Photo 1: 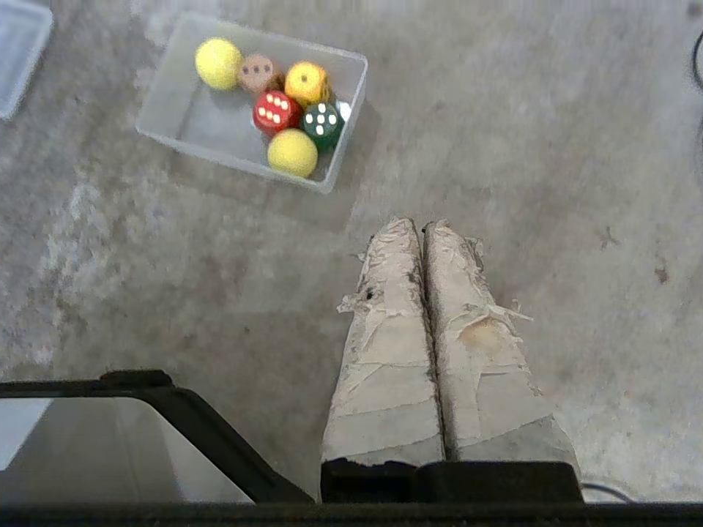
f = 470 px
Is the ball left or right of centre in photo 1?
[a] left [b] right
a

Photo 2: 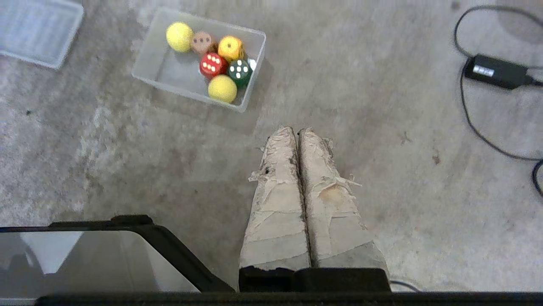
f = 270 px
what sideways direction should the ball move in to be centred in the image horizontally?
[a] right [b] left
a

